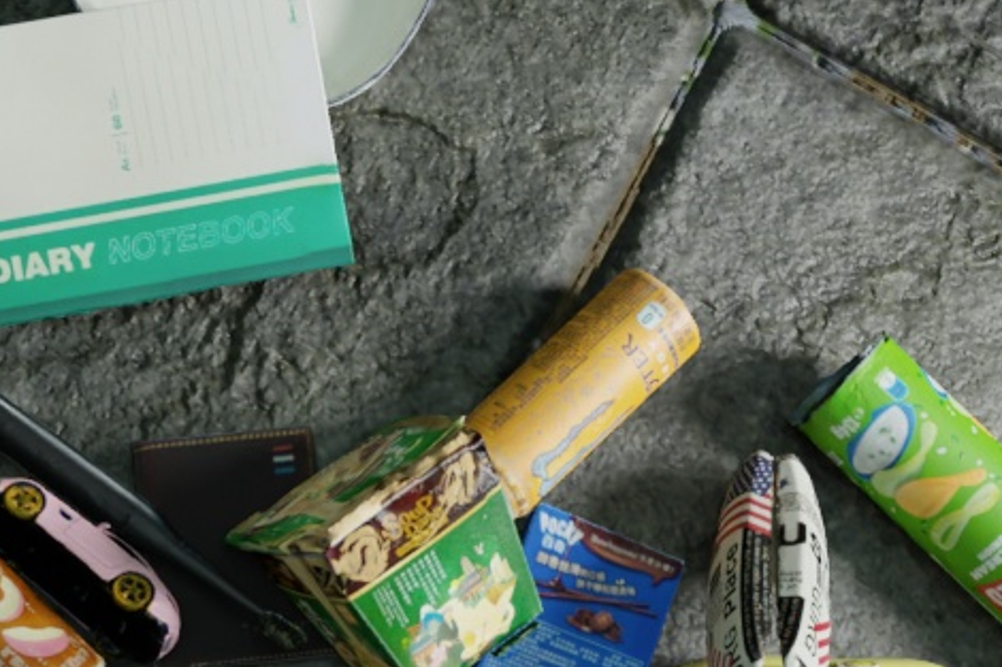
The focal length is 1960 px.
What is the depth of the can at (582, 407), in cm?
102.2
